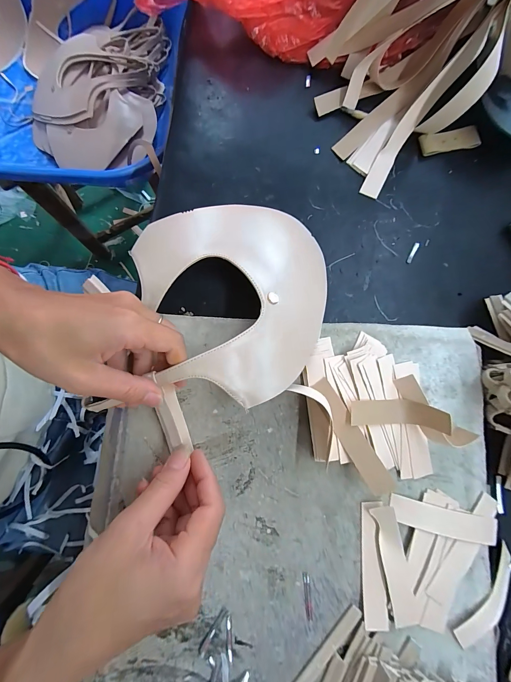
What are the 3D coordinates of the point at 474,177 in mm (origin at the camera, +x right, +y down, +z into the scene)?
(226, -177, 310)

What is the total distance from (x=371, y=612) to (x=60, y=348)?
293 mm

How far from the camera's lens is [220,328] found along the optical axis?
9.86 inches

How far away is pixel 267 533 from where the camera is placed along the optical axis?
0.257 meters

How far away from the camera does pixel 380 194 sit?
0.964 ft

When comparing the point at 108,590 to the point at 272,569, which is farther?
the point at 272,569

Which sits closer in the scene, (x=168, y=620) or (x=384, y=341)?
(x=168, y=620)

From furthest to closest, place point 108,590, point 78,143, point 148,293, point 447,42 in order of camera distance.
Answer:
point 78,143 > point 447,42 > point 148,293 > point 108,590

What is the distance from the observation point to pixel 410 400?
261 millimetres

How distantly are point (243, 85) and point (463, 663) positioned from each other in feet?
1.738

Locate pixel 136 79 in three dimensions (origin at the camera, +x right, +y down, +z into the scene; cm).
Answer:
(-21.8, -47.9, 45.3)

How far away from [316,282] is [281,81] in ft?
0.736

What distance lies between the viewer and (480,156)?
12.02 inches

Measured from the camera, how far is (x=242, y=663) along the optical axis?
9.99 inches

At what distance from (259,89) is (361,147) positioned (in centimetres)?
12.6

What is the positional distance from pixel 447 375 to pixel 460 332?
4.0 centimetres

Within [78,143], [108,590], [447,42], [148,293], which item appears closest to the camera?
[108,590]

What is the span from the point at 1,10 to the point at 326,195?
2.591ft

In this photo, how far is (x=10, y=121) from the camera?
1.565ft

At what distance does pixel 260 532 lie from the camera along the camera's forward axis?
256 mm

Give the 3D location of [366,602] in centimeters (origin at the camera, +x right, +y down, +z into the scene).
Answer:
(7.9, 18.9, 26.4)

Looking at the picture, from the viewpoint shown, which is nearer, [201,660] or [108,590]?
[108,590]

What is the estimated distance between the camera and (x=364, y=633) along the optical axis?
0.261 meters
